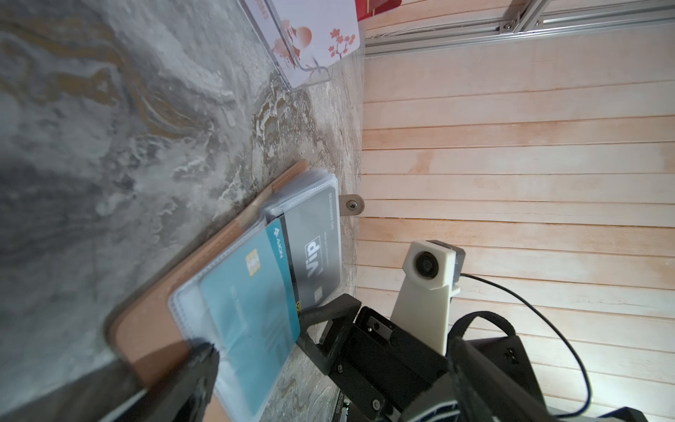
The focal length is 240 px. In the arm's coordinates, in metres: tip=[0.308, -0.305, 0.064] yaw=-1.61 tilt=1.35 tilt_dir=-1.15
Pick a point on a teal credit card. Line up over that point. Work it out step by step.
Teal credit card: pixel (247, 289)
Spot straight below the gripper: (232, 341)
Offset right in the picture ≈ 0.008 m
Offset up in the picture ≈ 0.019 m
Picture right, in the arm's axes = (cos(yaw), sin(yaw)) = (cos(-1.61), sin(-1.61)) = (-0.039, -0.999)
Picture up, in the arm's axes = (-sin(yaw), cos(yaw)) = (0.999, -0.039)
Move = offset right · picture right + offset up · picture up = 0.008 · (-0.039, -0.999) + 0.019 · (0.999, -0.039) = (0.019, -0.009) m
Goal = tip + move = (0.308, -0.305) + (0.019, -0.009) = (0.327, -0.314) m
Distance to move = √(0.019² + (-0.009)²) = 0.021 m
Lined up before the move (within 0.02 m)? 0.021 ≥ 0.02, so no
